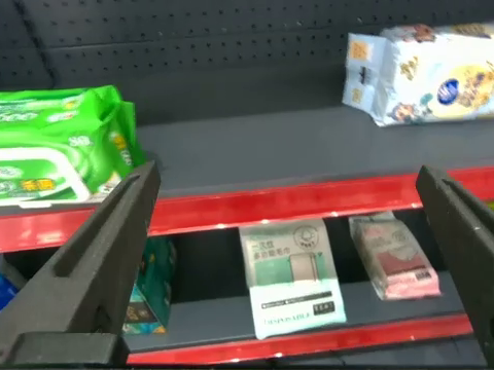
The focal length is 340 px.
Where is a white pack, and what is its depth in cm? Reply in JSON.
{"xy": [461, 71], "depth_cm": 37.5}
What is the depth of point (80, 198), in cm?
33.9
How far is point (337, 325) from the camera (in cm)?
64.6
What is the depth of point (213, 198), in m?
0.357
